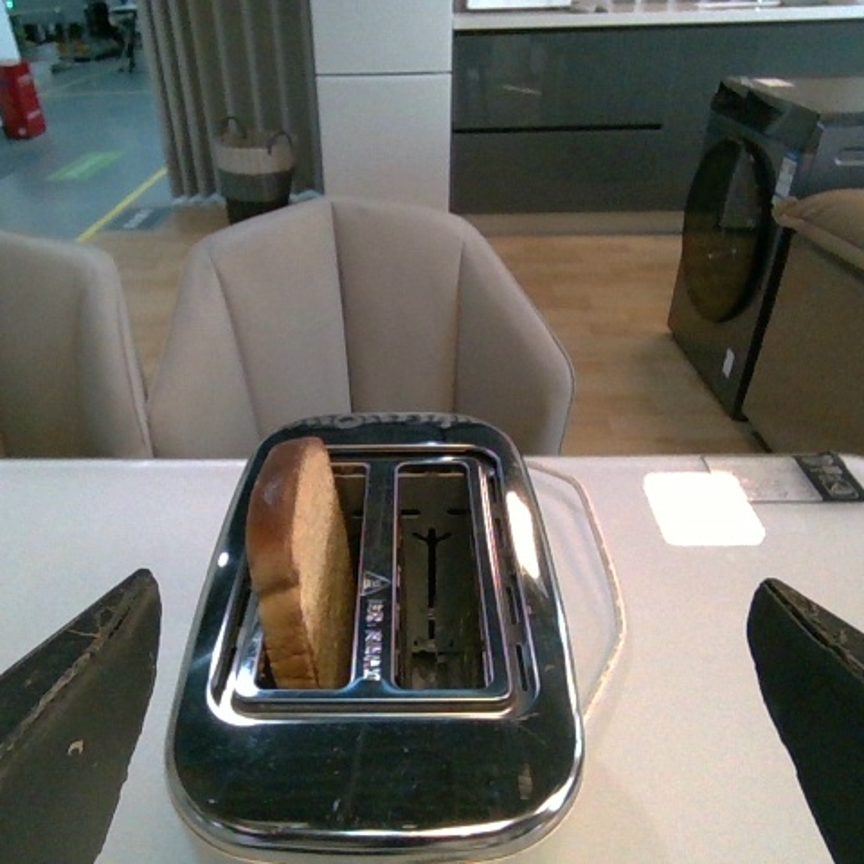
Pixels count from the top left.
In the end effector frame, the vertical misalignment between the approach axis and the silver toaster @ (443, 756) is 14 centimetres down.
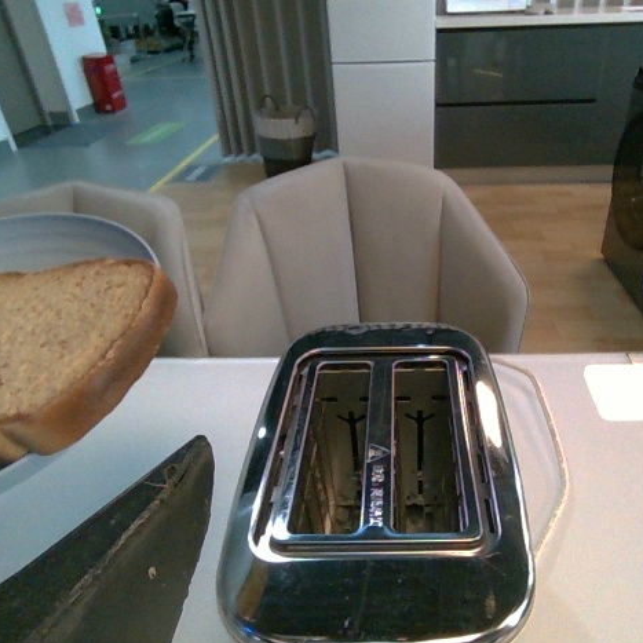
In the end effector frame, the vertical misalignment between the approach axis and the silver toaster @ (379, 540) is 15 centimetres down.
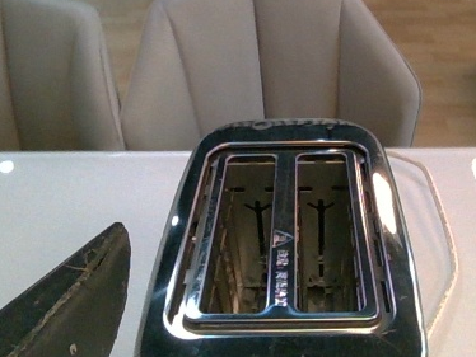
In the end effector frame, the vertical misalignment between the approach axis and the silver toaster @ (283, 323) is 15 centimetres down.
